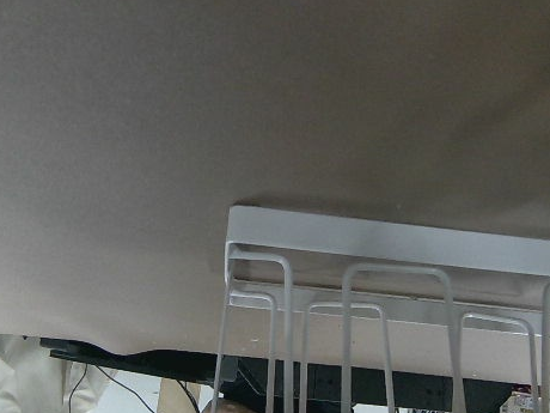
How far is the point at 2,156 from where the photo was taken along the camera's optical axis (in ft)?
0.624

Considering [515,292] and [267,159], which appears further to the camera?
[515,292]

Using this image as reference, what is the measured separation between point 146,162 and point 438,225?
110 mm

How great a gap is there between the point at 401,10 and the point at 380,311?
22.6 cm

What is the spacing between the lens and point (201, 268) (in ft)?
1.011

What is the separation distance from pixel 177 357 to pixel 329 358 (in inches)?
8.83

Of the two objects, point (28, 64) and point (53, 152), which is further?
point (53, 152)

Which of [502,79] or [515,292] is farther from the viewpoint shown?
[515,292]

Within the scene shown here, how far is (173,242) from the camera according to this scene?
26.6cm

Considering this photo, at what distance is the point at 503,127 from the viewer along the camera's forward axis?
0.465 ft

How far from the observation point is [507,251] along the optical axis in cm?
21.0

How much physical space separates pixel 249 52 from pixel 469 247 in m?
0.127

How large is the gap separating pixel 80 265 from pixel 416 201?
0.216 meters

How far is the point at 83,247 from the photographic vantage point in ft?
0.954

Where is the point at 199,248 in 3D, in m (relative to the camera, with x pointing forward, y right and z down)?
(0.271, -0.037, 0.020)

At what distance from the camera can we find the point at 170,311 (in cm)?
45.5

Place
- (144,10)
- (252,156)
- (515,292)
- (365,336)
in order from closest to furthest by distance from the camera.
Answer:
(144,10), (252,156), (515,292), (365,336)

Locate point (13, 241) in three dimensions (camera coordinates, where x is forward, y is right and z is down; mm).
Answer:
(291, -135, 18)

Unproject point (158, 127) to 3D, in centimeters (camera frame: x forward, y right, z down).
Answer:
(16.0, -3.3, -2.2)

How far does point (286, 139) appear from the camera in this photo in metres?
0.159

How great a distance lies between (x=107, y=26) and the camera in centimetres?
12.1

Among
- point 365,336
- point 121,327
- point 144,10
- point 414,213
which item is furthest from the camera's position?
point 121,327
